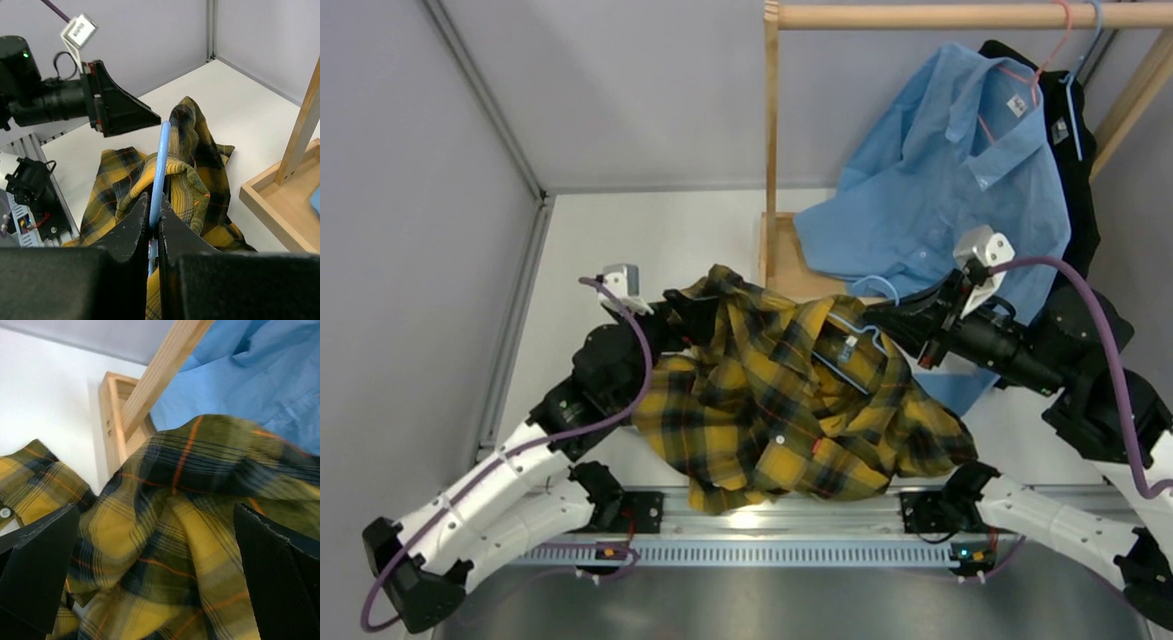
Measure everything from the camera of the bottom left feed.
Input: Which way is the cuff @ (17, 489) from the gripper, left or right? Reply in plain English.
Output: In this image, the cuff @ (17, 489) sits on the gripper's left.
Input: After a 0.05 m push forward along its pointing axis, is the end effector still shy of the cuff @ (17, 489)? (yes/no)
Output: yes
